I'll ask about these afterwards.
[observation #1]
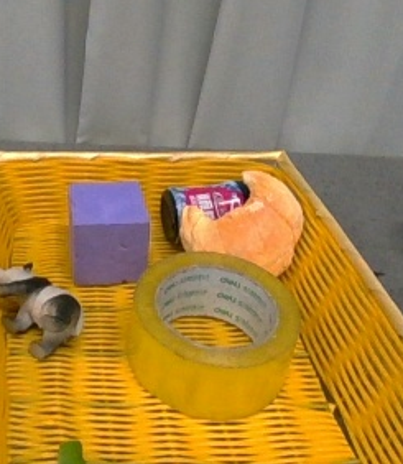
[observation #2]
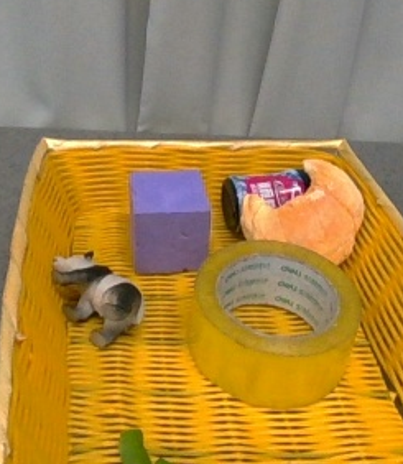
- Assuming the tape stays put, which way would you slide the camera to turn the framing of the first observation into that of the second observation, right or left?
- left
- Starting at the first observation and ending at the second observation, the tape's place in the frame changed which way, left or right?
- right
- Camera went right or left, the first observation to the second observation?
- left
